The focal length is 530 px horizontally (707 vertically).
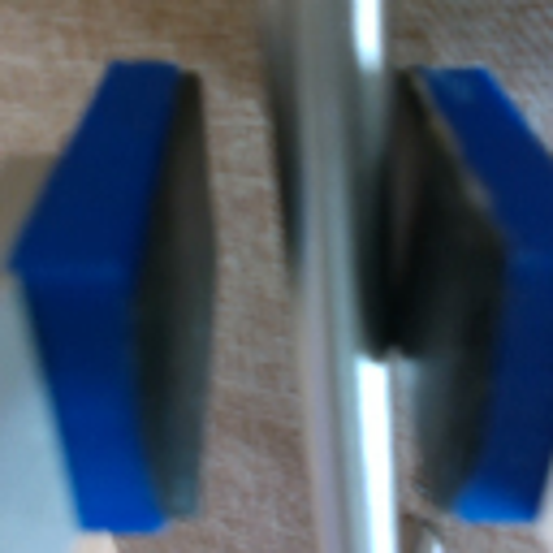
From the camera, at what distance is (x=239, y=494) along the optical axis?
0.138 meters

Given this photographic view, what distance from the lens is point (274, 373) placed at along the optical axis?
117mm

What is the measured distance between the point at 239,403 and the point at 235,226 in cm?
3.5

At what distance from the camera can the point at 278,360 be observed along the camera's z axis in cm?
11.5

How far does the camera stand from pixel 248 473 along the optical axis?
13.4cm

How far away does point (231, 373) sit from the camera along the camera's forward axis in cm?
12.2

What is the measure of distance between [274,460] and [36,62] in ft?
0.271

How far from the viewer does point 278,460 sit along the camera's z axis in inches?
5.02

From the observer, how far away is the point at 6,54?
0.355 feet

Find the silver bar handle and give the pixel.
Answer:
[334, 218]

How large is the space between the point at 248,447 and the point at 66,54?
0.076 metres

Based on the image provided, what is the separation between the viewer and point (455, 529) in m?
0.114

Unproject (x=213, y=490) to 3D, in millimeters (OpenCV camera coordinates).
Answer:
(-17, 42, 141)

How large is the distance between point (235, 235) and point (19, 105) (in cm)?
5.0

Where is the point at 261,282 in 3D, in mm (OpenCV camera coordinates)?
(-3, 1, 109)
